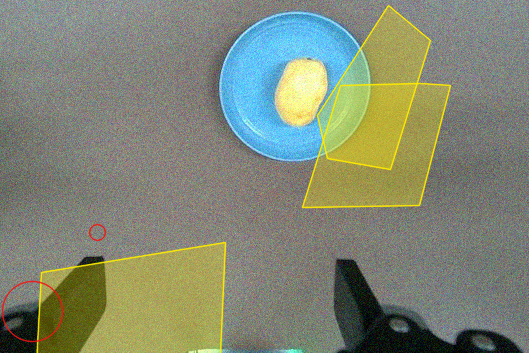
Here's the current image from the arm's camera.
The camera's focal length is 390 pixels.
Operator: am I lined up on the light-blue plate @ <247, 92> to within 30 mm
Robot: No.
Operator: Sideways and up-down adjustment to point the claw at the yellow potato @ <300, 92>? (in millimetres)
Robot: 78 mm to the right; 62 mm up.
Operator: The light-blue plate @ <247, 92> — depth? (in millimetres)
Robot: About 531 mm.
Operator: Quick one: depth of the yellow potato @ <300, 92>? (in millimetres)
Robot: About 486 mm.
